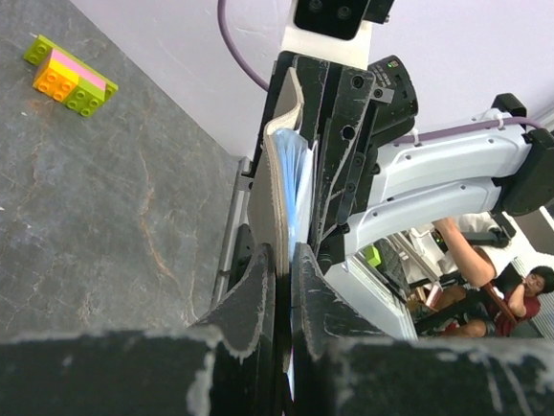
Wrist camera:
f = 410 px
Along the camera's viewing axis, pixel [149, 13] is 25.3 in out.
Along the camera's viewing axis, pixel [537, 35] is 25.9 in out.
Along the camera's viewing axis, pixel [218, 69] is 27.0 in out.
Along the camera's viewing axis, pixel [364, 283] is 34.9 in out.
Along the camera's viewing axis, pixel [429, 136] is 16.6 in out.
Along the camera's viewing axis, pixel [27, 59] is 18.0 in out.
